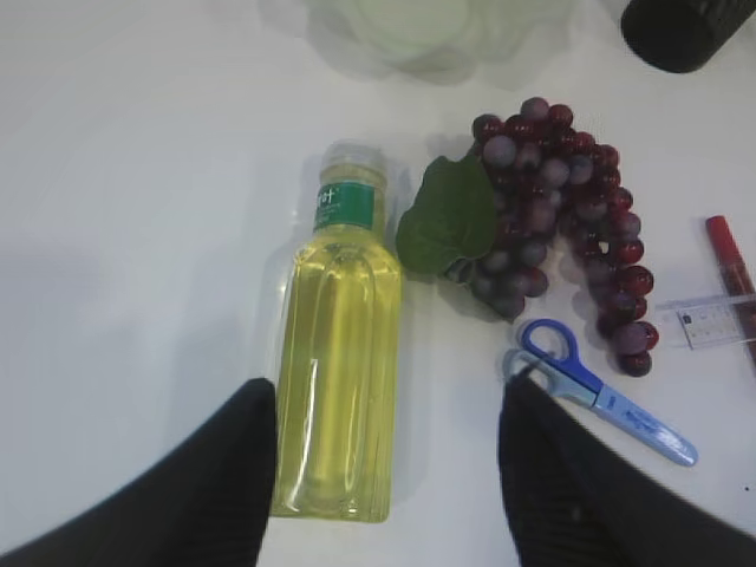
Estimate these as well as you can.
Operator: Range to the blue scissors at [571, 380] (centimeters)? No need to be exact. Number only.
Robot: 35
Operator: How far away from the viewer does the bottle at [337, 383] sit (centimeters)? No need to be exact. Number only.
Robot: 28
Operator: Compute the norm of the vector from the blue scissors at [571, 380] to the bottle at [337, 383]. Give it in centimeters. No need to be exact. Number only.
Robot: 15
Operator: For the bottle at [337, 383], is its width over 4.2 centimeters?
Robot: yes
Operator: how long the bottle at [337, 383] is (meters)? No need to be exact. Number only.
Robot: 0.20
